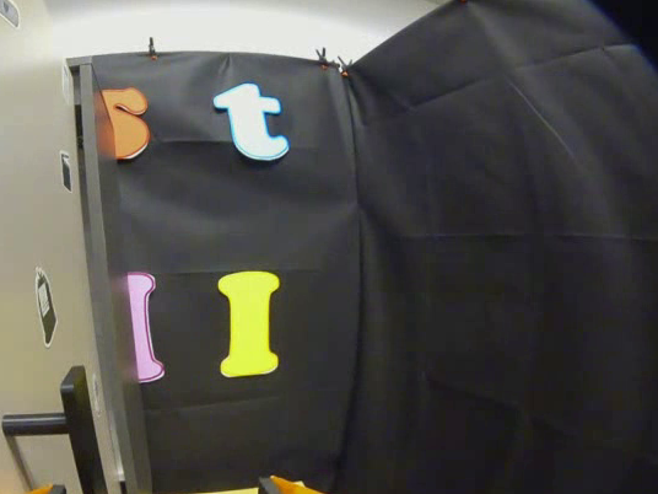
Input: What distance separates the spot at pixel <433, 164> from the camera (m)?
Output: It's roughly 0.924m from the lens.
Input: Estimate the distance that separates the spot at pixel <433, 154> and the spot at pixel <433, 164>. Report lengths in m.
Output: Around 0.027m, point to point.
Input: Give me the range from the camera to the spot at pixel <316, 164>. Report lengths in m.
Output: It's 1.085m away.
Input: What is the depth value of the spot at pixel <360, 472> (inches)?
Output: It's about 39.1in away.
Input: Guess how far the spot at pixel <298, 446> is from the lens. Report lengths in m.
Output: 0.997m from the camera.
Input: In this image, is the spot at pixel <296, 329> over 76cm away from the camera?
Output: yep
